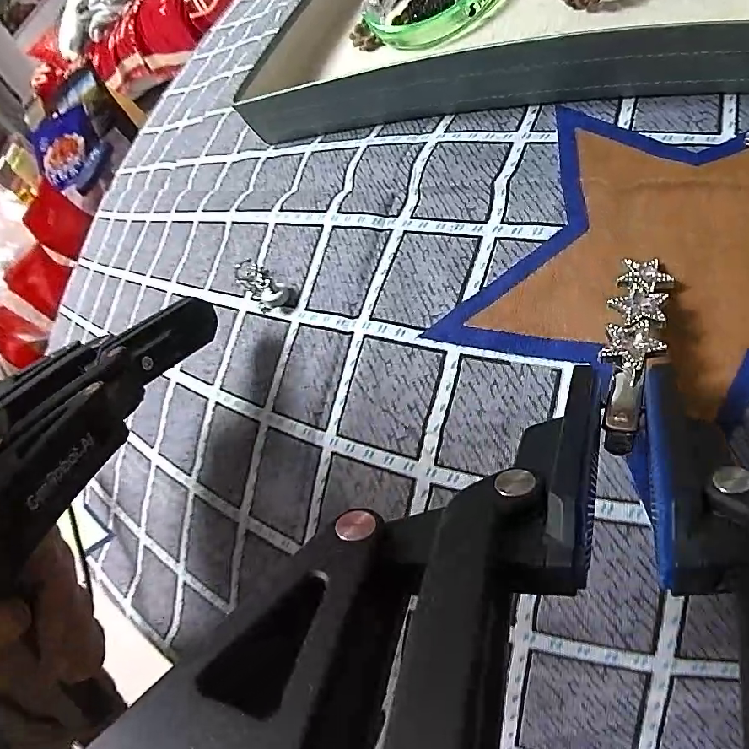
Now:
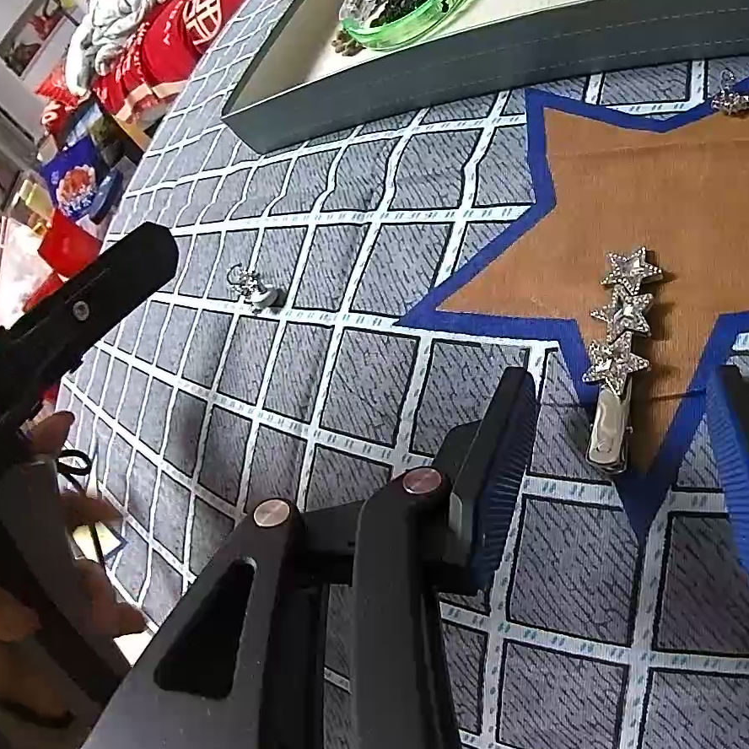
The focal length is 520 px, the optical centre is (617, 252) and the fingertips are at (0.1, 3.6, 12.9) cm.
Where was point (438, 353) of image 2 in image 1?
[465, 369]
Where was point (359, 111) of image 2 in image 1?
[380, 112]
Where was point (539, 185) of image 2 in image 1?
[572, 207]
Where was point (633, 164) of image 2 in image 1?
[666, 194]
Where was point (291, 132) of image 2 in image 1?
[305, 126]
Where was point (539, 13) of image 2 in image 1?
[579, 35]
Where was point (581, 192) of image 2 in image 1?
[614, 218]
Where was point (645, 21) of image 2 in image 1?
[685, 53]
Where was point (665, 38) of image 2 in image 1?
[701, 71]
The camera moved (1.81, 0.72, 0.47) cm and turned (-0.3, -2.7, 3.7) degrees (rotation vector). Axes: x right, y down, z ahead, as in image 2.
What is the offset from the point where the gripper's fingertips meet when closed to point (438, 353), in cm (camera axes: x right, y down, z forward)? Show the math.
Same point in image 1: (465, 369)
Lens distortion: small
Without the rotation = (465, 369) rotated by (0.3, 2.7, -3.7) degrees = (499, 373)
Parallax in x = 499 - 438 = 61 px
Pixels from centre = 499 - 617 = -118 px
Depth = (focal length * move right - pixels from centre * move ahead) / parallax = (520 * 1.81 - (-118) * 0.47) / 61 = (941.2 - (-55.46)) / 61 = 996.66 / 61 = 16.3 cm
Right of the camera ≈ -6.0 cm
Down from the camera ≈ 3.4 cm
From the fingertips = (right, down, depth) - fingertips = (-6.0, 3.4, 16.3) - (0.1, 3.6, 12.9) = (-6.1, -0.2, 3.4) cm
Would the fingertips close on that exact spot? no
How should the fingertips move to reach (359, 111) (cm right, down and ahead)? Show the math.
Same point in image 1: (380, 112)
Lens distortion: too large to triangulate
Depth by eye ≈ 21.1 cm
Right of the camera ≈ -11.8 cm
Down from the camera ≈ -6.4 cm
From the fingertips = (right, down, depth) - fingertips = (-11.8, -6.4, 21.1) - (0.1, 3.6, 12.9) = (-11.9, -10.0, 8.2) cm
Would the fingertips close on that exact spot? no
